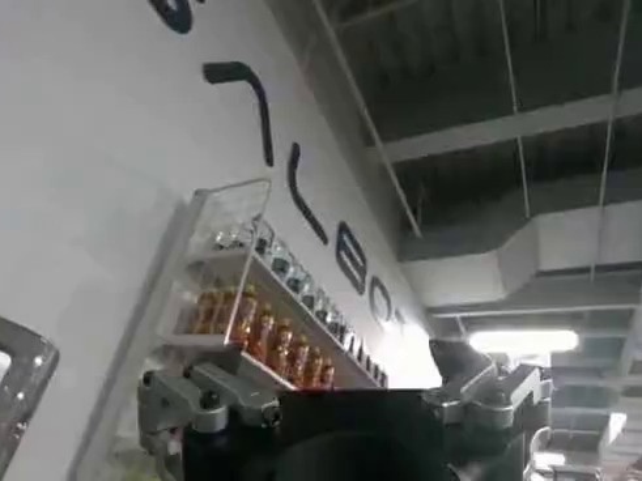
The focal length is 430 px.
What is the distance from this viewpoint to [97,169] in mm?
165

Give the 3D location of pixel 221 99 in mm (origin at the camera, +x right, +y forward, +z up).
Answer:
(-57, 244, 80)

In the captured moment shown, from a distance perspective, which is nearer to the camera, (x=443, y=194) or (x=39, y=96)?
(x=39, y=96)

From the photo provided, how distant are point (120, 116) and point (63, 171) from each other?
1.56 inches

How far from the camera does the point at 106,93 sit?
174 mm

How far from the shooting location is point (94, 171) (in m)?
0.164

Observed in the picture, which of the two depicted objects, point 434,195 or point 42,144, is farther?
point 434,195

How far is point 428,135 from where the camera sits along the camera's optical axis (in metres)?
0.413

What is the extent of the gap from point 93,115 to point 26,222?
5.2 centimetres

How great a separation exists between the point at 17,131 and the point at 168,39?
9.9 centimetres

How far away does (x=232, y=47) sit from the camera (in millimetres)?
259

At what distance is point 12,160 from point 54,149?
0.016 m

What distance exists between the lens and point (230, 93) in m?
0.253

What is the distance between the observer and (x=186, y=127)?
0.214 meters

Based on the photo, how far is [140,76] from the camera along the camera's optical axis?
19.2cm

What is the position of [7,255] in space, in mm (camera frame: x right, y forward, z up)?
(-98, 131, -5)

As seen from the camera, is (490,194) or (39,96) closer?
(39,96)

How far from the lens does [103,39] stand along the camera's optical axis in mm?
176

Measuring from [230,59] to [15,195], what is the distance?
161 millimetres

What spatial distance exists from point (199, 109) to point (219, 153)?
2.5 cm

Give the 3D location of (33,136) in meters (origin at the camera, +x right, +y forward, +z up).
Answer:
(-0.098, 0.144, 0.035)
